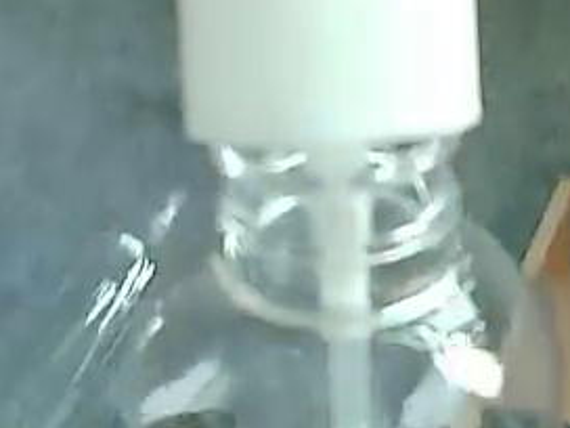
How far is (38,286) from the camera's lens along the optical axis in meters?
0.353

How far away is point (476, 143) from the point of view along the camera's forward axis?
1.166 feet

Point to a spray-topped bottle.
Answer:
(323,372)

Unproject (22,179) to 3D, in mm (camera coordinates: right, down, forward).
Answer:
(-101, -13, 381)

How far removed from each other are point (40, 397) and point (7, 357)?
0.021m

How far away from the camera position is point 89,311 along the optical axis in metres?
0.344

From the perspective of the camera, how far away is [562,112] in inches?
14.06

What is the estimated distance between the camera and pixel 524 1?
1.281 feet

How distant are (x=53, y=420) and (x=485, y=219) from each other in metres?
0.164

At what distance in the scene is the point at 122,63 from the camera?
405 millimetres

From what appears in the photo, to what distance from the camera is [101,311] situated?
343 millimetres

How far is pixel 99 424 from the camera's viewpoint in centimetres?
31.9

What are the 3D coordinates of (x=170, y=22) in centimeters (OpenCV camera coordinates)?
(-4.8, -8.2, 41.4)
